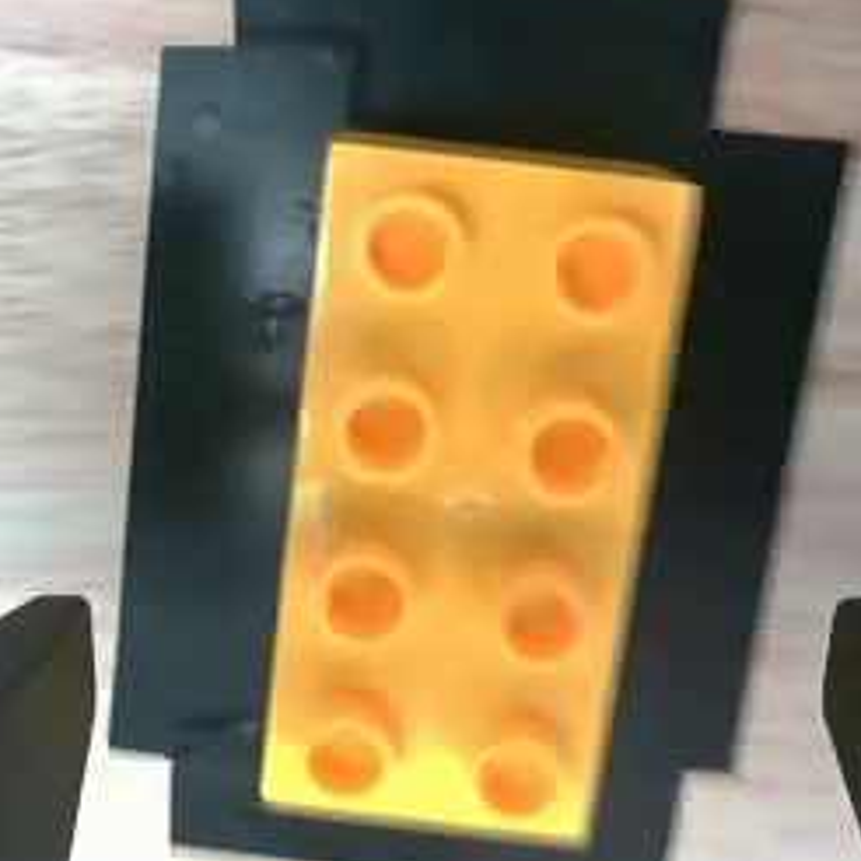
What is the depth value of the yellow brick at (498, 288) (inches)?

About 4.9 in

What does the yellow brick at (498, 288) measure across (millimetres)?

About 33 mm

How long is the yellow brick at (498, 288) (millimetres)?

About 66 mm

